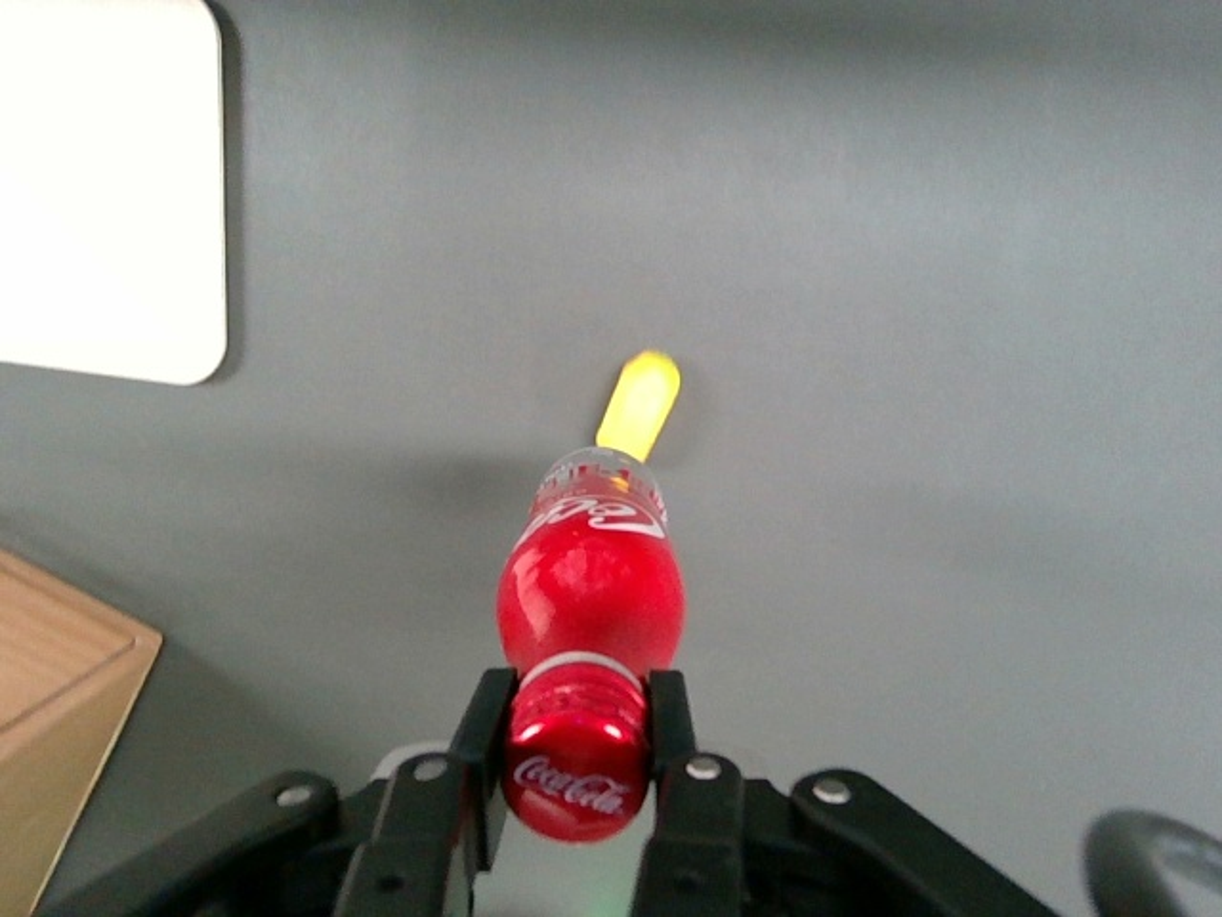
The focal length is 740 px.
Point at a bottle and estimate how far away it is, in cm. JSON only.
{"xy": [592, 583], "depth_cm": 17.2}
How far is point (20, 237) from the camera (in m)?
0.523
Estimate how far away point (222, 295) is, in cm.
52.6
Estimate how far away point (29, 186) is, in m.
0.514
